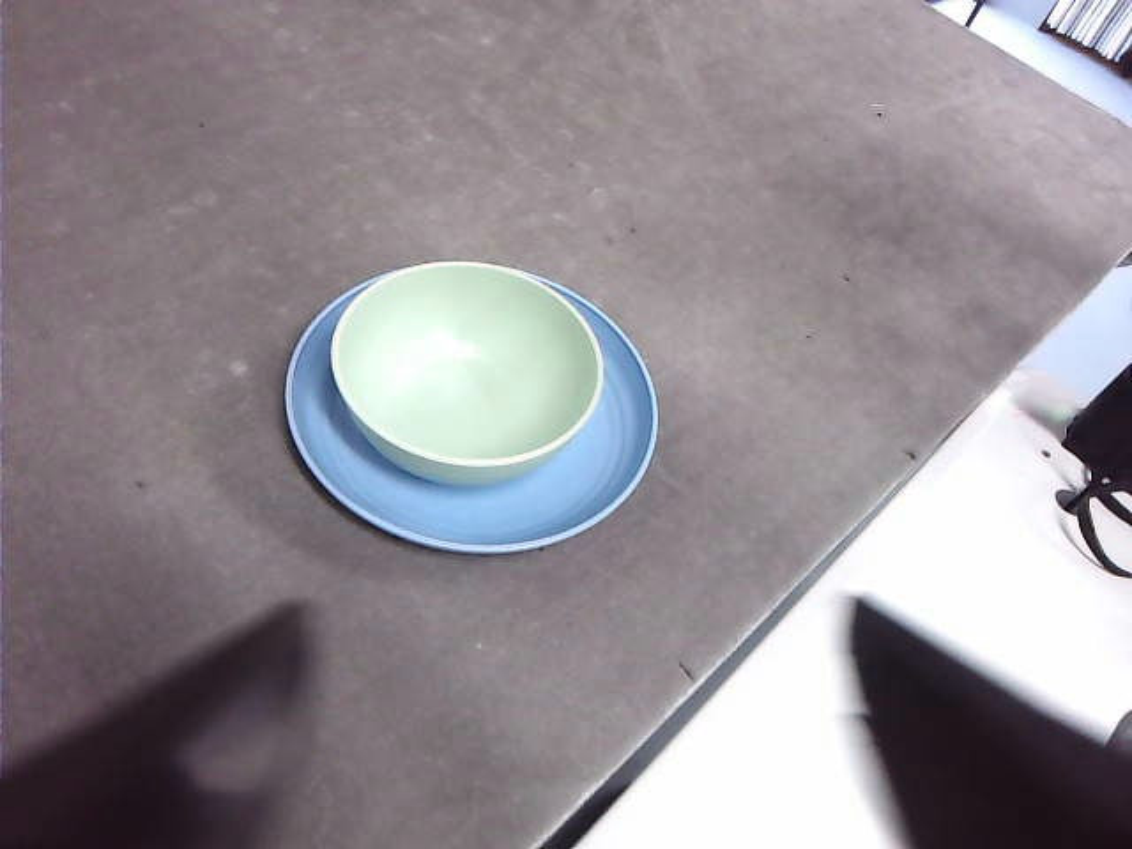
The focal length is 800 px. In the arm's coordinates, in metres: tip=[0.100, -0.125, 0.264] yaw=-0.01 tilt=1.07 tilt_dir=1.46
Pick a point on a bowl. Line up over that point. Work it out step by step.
Bowl: pixel (471, 367)
Spot straight below the gripper: below the picture
Error right in the picture: about -0.025 m
Error up in the picture: about 0.269 m
Picture right, in the arm's axes = (cos(yaw), sin(yaw)) = (cos(-0.01), sin(-0.01)) = (1.000, -0.010)
Picture up, in the arm's axes = (-sin(yaw), cos(yaw)) = (0.010, 1.000)
Move = error right * picture right + error up * picture up = -0.025 * (1.000, -0.010) + 0.269 * (0.010, 1.000) = (-0.022, 0.269) m
Goal = tip + move = (0.100, -0.125) + (-0.022, 0.269) = (0.078, 0.144) m
Distance to move = sqrt((-0.022)^2 + 0.269^2) = 0.270 m
Already lined up (within 0.02 m)? 0.270 >= 0.02, so no
